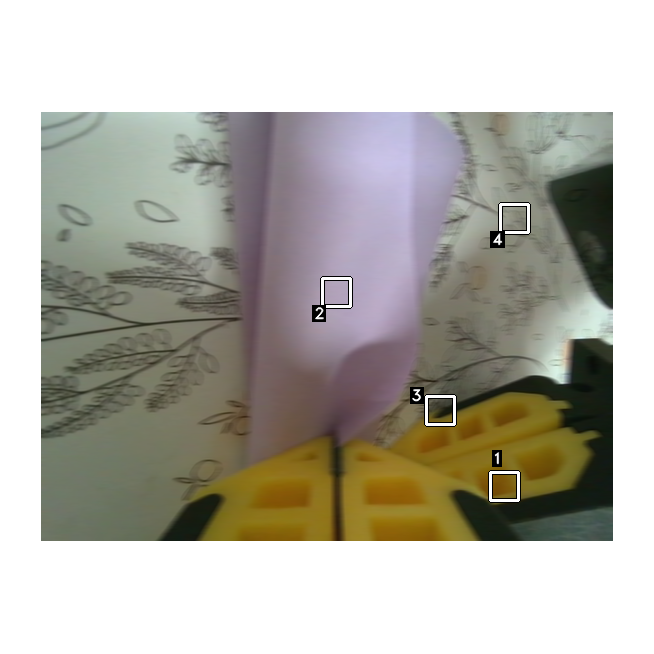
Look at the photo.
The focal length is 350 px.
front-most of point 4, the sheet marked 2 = sheet marked 2
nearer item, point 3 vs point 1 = point 1
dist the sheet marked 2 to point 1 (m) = 0.06
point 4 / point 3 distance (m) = 0.08
